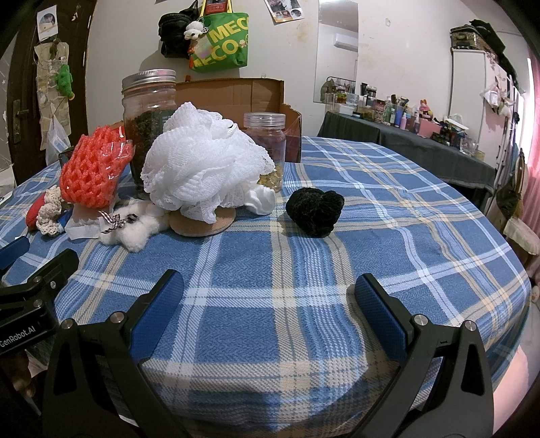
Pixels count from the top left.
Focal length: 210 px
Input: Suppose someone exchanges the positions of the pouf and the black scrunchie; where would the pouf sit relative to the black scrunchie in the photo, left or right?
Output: right
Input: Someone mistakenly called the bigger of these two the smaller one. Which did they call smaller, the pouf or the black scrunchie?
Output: the pouf
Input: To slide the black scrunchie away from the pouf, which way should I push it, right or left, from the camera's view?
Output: right
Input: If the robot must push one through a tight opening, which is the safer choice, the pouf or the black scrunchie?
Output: the black scrunchie
